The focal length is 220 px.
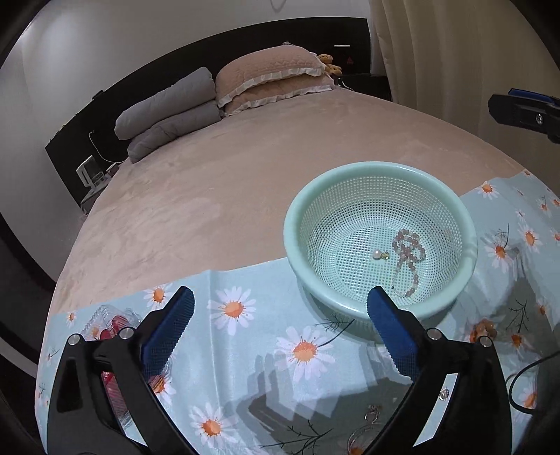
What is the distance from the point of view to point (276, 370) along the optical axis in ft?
0.600

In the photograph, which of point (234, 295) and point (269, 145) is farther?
point (269, 145)

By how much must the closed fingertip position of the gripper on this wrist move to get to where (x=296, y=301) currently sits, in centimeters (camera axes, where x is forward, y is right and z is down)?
(10.6, 2.0, 4.9)

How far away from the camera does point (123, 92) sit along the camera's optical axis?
1.028 m

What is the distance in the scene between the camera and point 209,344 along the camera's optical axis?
21.1 cm

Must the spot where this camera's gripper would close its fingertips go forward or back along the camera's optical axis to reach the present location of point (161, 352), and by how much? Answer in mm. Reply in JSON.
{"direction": "back", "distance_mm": 62}

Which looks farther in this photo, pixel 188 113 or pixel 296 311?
pixel 188 113

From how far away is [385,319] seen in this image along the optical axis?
85 millimetres

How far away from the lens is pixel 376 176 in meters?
0.263

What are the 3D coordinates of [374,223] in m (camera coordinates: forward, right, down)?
(0.287, 0.136, -0.007)

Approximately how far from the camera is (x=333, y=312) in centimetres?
21.8

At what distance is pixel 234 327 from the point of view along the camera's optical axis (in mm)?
224

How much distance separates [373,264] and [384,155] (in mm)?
287

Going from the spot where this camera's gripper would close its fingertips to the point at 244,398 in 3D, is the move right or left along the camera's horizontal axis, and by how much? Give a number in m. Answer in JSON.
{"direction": "left", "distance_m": 0.035}

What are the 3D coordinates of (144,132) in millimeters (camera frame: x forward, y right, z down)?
(965, -765, -542)

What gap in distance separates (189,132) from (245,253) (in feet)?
3.404

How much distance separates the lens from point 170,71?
41.91 inches

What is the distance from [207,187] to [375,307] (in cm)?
45.4

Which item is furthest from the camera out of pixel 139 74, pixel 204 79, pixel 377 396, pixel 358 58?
pixel 358 58

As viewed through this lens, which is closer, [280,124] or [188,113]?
[280,124]

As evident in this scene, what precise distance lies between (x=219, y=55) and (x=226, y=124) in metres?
0.729

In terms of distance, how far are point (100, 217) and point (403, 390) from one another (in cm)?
92.8

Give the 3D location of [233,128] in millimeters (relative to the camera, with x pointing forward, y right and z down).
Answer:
(833, -196, -423)

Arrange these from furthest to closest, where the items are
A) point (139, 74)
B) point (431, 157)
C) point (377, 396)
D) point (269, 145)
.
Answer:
point (139, 74)
point (269, 145)
point (431, 157)
point (377, 396)

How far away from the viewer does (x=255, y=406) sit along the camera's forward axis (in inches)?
6.17

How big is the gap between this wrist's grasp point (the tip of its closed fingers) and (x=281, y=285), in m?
0.129

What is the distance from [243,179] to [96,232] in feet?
1.774
